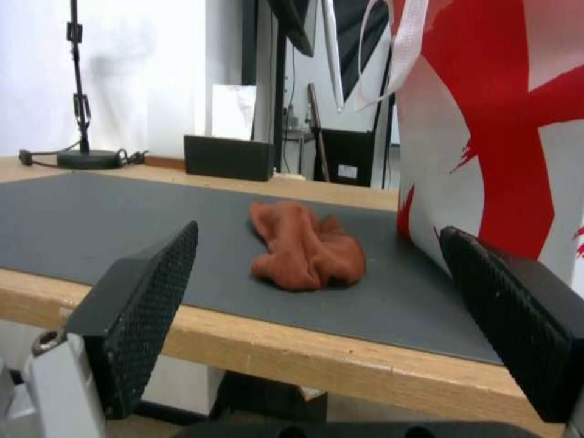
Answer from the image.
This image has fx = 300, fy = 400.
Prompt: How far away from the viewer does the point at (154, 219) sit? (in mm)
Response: 445 millimetres or so.

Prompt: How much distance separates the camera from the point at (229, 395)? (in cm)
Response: Its depth is about 122.6 centimetres.

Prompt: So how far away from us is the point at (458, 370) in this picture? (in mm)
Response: Approximately 204 millimetres.

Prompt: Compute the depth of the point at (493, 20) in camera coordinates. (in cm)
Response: I'd say 23.8 centimetres.

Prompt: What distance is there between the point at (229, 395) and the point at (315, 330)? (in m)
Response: Just about 1.137 metres.

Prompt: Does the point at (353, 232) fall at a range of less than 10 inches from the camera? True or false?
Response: false

